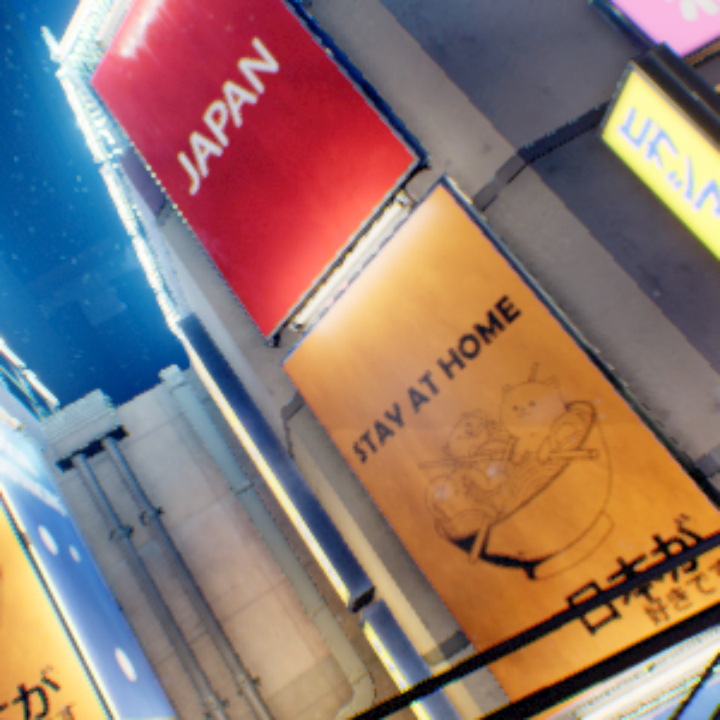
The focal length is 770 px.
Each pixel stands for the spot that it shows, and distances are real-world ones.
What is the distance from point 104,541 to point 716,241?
30.5ft

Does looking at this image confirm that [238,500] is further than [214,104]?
Yes

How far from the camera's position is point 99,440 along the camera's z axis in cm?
1168

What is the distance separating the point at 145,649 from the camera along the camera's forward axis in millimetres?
10753

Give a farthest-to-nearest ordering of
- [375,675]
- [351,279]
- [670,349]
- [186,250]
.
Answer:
1. [375,675]
2. [186,250]
3. [351,279]
4. [670,349]

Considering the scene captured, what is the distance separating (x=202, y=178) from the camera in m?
8.78

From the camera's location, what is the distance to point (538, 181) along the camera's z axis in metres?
6.75

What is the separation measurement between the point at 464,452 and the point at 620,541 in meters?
1.56

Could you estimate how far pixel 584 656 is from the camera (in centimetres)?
657

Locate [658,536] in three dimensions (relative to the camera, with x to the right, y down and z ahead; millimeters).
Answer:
(2413, 1423, 6142)

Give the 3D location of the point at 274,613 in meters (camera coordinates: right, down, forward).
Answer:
(-1.23, 3.68, 11.14)

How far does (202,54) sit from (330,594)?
7462 millimetres

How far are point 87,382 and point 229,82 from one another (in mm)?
30706

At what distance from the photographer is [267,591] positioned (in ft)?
36.9

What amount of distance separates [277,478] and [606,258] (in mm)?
5367

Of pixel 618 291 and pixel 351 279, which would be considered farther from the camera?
pixel 351 279

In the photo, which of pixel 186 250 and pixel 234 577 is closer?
pixel 186 250

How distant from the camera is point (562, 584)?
664cm

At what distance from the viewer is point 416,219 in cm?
723

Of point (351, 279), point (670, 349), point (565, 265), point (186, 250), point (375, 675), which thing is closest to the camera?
point (670, 349)

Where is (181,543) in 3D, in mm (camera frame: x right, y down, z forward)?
(-2666, 2752, 11511)

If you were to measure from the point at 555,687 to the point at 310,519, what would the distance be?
28.0ft

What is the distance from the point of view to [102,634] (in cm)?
857
